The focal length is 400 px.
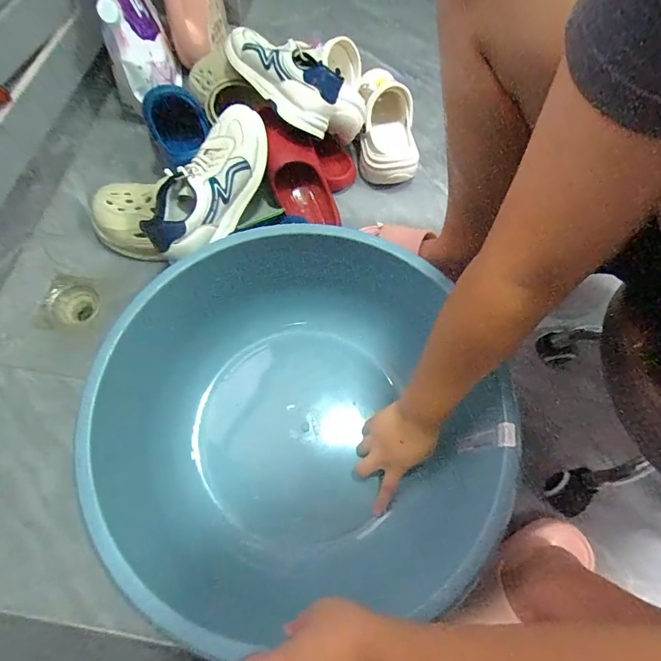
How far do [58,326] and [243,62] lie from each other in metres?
0.518

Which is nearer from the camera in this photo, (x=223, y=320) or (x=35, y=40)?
(x=223, y=320)

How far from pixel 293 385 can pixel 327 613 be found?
321 mm

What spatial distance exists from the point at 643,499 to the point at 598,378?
178 mm

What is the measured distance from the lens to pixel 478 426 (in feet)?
1.970

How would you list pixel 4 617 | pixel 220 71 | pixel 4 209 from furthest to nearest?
pixel 220 71, pixel 4 209, pixel 4 617

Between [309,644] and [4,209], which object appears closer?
[309,644]

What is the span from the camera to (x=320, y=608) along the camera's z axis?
34.3cm

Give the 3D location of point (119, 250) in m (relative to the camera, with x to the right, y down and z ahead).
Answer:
(-0.359, -0.136, 0.683)

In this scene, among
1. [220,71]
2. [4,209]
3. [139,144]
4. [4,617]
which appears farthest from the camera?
[139,144]

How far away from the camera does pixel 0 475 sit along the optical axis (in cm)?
55.7

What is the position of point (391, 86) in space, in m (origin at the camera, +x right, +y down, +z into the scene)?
(0.108, -0.434, 0.714)

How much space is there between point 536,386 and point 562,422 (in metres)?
0.059

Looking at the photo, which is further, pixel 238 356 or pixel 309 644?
pixel 238 356

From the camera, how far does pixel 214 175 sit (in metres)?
0.567

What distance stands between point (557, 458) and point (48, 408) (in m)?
0.734

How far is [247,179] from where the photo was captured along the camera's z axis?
58.8 cm

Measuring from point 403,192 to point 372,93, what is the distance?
17.9cm

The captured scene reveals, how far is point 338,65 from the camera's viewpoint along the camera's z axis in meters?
0.736

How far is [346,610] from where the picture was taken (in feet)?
1.098

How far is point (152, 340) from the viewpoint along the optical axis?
50.0 cm

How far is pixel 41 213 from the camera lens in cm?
69.7

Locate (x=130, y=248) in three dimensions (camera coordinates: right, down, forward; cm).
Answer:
(-33.3, -13.6, 66.9)
